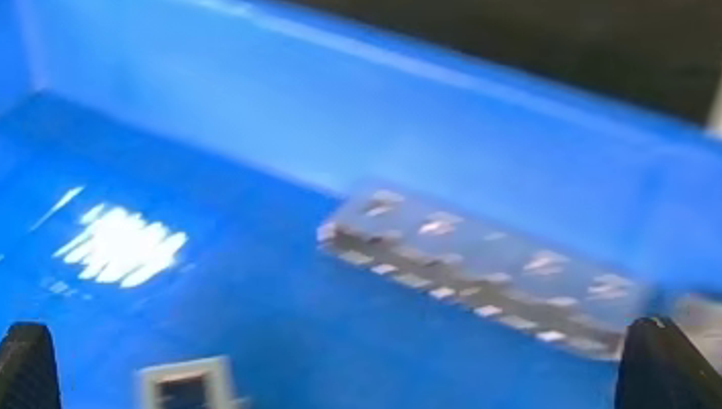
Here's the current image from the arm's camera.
> Next, the distance between the spot at 560,206 and the spot at 251,127. (in centimeters) Answer in JSON.
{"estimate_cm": 13.2}
> In this picture, how far from the camera is the spot at 560,206? (in centimeters) Answer in JSON.
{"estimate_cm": 32.9}
> The spot at 251,127 — depth? (in centimeters) Answer in JSON.
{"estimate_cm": 37.7}
